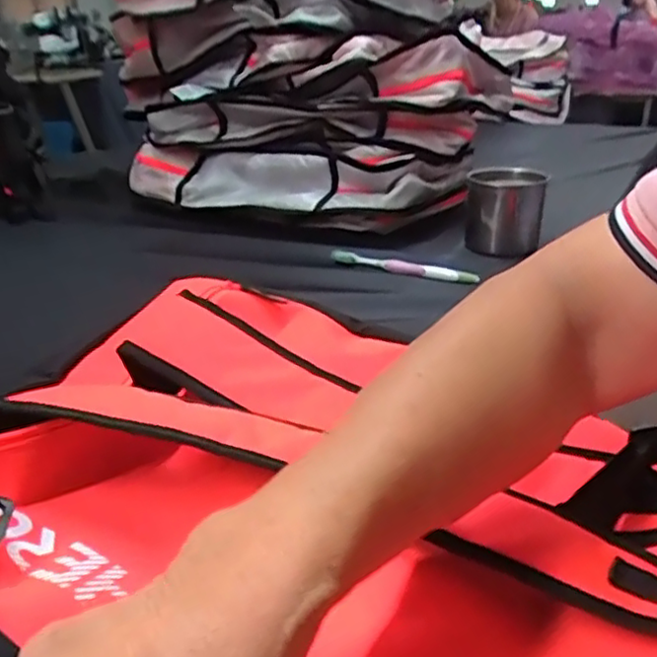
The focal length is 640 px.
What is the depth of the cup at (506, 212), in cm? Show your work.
Edge pixels: (506, 167), (506, 258)
True size ≈ 12.4 cm
Apparent size = 258 − 167 = 91 px
Depth = focal length × true size / apparent size = 640 × 12.4 / 91 = 87.2 cm
